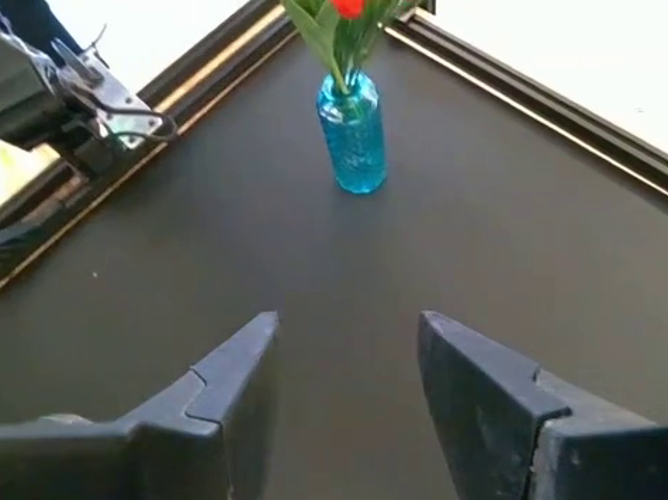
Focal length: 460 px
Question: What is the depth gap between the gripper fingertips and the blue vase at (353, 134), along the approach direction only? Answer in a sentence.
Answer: The approach depth from the fingertips to the blue vase at (353, 134) is about 30.9cm.

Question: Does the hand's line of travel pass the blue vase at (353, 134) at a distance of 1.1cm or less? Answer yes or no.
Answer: No

